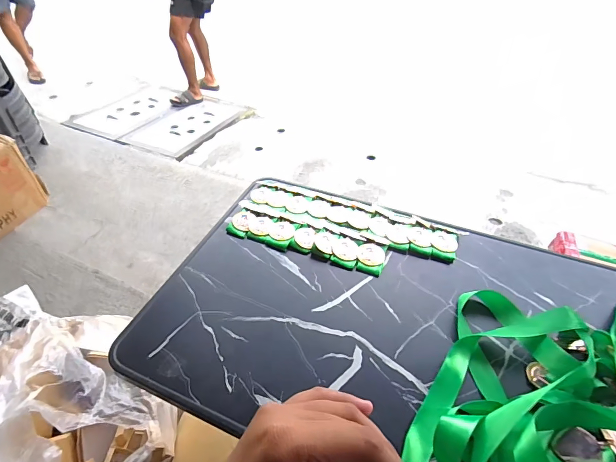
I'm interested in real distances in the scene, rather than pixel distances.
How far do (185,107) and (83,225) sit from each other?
52.79 inches

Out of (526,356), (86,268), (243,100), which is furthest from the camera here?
(243,100)

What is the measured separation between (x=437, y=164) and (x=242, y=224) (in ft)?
6.28

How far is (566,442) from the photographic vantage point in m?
0.35

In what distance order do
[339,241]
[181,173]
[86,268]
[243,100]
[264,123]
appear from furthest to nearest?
[243,100] > [264,123] > [181,173] > [86,268] > [339,241]

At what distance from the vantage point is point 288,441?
164 millimetres

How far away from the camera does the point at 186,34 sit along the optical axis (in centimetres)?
227.1

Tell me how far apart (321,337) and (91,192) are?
1.61 metres

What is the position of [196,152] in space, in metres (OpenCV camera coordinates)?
(-0.672, -0.472, 2.071)

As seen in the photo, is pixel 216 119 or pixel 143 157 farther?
pixel 216 119

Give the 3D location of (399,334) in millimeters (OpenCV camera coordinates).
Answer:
(106, 120, 422)

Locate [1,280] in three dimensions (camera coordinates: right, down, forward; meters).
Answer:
(-0.874, 0.141, 0.945)

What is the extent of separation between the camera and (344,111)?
255.1 centimetres

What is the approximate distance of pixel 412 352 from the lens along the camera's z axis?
40.5cm

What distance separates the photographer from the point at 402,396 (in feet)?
1.21

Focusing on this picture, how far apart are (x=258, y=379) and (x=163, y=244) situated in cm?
119.6

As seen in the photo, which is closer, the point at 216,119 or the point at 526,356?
the point at 526,356

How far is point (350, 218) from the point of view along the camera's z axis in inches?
21.83

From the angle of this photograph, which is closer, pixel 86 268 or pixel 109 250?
pixel 86 268

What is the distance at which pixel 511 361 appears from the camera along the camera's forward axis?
40.8cm

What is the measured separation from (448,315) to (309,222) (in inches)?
8.90

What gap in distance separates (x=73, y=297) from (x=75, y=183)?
36.98 inches

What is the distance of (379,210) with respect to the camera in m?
0.57
